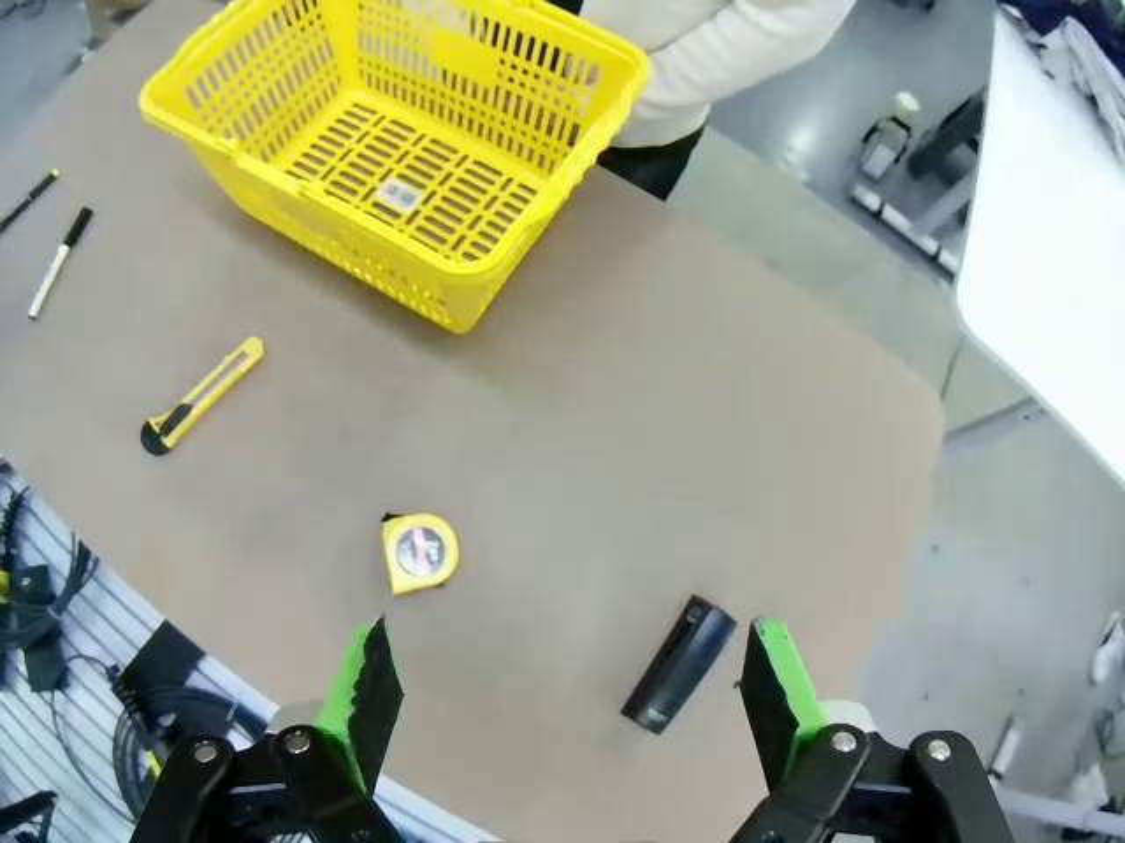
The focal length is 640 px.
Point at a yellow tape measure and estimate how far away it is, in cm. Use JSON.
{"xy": [419, 543], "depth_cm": 48.9}
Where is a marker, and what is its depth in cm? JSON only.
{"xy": [79, 223], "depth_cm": 52.6}
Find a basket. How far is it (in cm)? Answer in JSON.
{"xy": [412, 139], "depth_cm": 59.8}
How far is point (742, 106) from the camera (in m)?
1.887
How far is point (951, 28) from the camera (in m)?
2.317
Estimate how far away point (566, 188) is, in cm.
38.9
